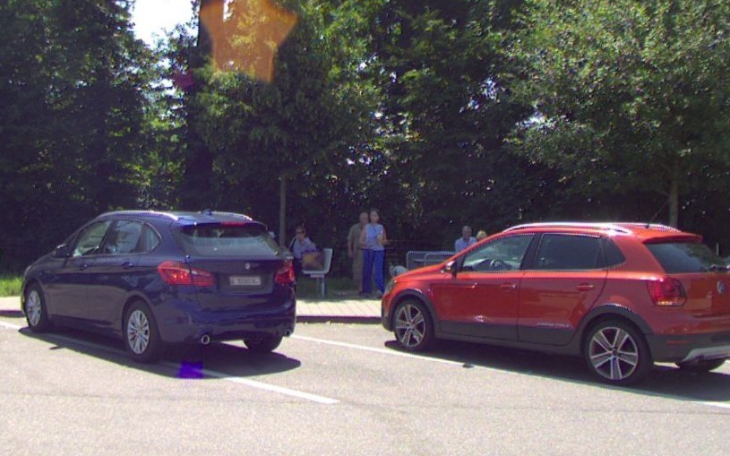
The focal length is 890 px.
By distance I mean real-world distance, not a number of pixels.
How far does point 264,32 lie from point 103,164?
12.8m

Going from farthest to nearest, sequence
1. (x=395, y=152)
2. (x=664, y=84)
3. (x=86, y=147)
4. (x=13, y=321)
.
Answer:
1. (x=86, y=147)
2. (x=395, y=152)
3. (x=664, y=84)
4. (x=13, y=321)

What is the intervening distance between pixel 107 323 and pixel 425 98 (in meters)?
17.7

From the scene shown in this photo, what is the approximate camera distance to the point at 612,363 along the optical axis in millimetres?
9069

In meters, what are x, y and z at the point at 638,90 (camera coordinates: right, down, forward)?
(5.72, -2.87, 20.74)

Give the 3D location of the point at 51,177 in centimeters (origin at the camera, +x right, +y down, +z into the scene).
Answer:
(-1109, -171, 3026)

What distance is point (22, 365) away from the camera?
8348 mm

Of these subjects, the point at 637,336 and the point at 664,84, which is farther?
the point at 664,84

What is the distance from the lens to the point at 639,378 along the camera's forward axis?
878cm

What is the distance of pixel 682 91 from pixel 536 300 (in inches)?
381

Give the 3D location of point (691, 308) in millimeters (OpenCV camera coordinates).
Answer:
(2855, 692, 8789)

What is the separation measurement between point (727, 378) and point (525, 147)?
470 inches

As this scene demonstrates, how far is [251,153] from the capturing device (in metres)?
18.7

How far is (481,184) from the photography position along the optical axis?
26.5 meters

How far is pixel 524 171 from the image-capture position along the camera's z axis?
81.3 feet

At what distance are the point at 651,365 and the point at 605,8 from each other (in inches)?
466

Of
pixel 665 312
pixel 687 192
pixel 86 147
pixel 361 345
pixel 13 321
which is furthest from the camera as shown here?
pixel 86 147

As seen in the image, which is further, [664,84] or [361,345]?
[664,84]

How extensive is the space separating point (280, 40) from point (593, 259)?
34.8 feet

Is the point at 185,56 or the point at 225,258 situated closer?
the point at 225,258

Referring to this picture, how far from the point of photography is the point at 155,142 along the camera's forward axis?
26235 millimetres

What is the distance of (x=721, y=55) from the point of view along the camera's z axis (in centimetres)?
1740

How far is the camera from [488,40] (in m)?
26.0
